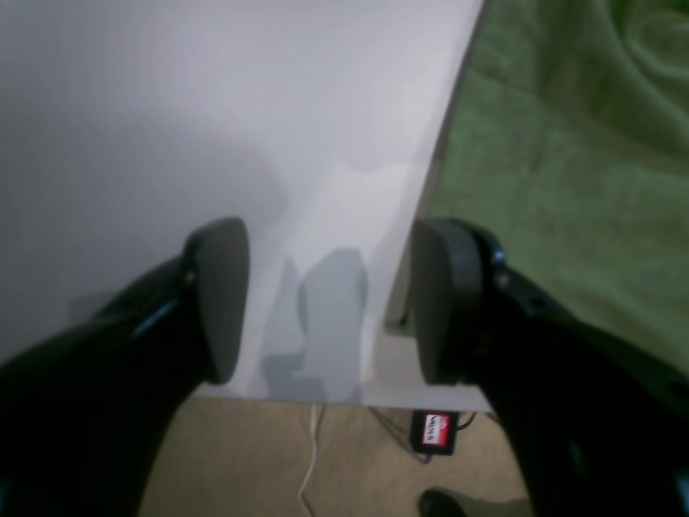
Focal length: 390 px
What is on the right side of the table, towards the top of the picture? A piece of green fabric
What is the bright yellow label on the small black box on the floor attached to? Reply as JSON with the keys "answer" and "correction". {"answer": "a small black box on the floor", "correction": "the label is red and white, not bright yellow"}
What is the direct line distance between the spot at (684,106) and the t-shirt at (625,179) (centimetres)? Leave out the unit. 3.7
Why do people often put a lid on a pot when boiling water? A lid keeps the heat in, so the water boils faster.
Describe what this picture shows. Two dark gripper fingers reach over a white table with green fabric on its right side, and cables and a small black box with a red label lie on the brown floor below.
